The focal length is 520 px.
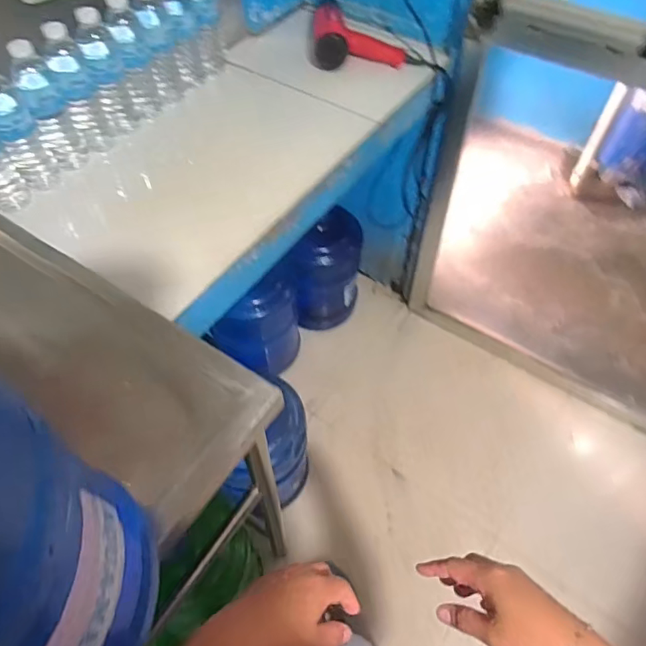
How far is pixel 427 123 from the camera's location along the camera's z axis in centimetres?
126.6

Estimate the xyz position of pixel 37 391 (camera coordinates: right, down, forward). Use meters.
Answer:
(-0.350, 0.084, 0.634)

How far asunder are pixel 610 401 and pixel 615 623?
1.951 ft

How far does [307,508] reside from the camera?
1.406 m

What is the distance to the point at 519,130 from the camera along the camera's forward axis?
232.9cm

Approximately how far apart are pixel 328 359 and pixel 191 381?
1.020m

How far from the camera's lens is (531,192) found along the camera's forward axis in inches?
82.13

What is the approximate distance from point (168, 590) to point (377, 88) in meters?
1.043

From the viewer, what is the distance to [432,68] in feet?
3.568

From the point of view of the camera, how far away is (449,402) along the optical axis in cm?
158.3

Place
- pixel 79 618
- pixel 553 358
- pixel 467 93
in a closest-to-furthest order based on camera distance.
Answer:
pixel 79 618, pixel 467 93, pixel 553 358

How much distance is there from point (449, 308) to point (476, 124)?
43.89 inches

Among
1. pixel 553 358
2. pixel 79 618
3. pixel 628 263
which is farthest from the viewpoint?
pixel 628 263

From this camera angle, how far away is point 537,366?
162.6 cm

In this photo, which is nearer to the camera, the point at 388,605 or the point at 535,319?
the point at 388,605

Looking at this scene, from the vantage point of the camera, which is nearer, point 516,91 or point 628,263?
point 628,263

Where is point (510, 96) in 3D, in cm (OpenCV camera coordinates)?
(82.4, -99.3, 226.2)

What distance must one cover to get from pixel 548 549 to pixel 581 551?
8.8 centimetres

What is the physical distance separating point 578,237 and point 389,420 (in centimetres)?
115.8

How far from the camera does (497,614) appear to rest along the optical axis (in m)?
0.417

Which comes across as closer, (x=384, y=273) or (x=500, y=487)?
(x=500, y=487)

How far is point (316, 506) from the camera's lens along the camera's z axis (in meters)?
1.412

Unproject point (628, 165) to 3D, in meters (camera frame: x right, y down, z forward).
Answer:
(1.127, -0.580, 1.896)
